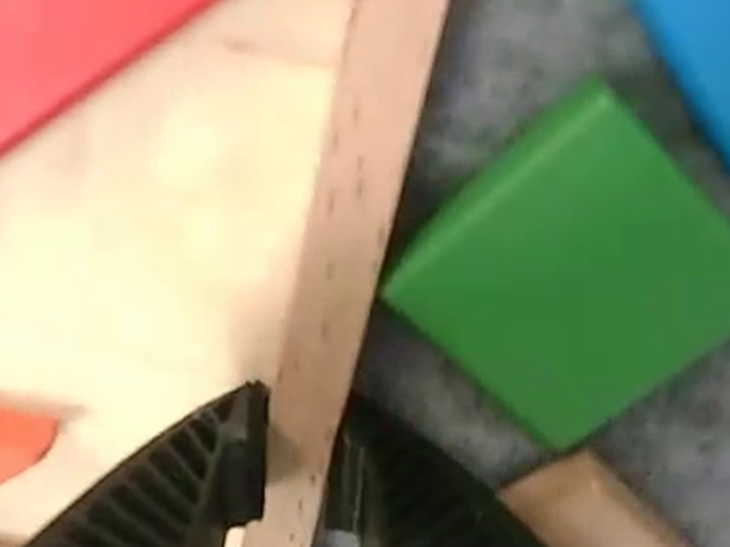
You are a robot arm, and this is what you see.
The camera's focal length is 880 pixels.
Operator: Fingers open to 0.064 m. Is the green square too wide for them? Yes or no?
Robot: no
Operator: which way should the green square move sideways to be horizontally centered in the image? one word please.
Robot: left
